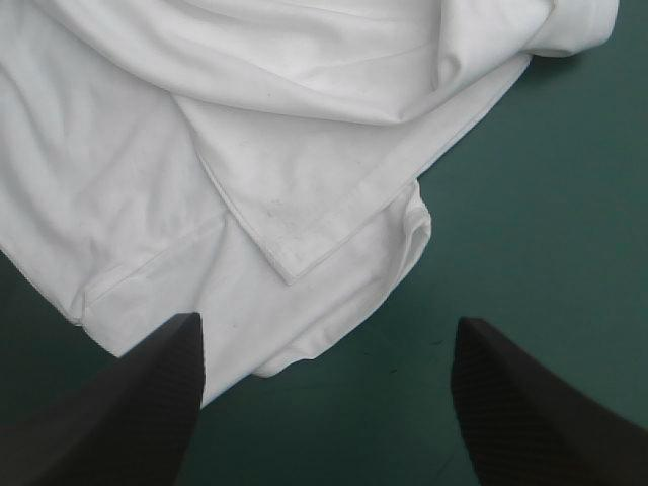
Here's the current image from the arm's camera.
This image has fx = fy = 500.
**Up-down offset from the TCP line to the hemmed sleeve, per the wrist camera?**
7.5 cm up relative to the gripper axis.

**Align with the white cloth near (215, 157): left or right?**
Left, that's it.

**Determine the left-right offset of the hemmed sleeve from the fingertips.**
My estimate is 16.1 cm right.

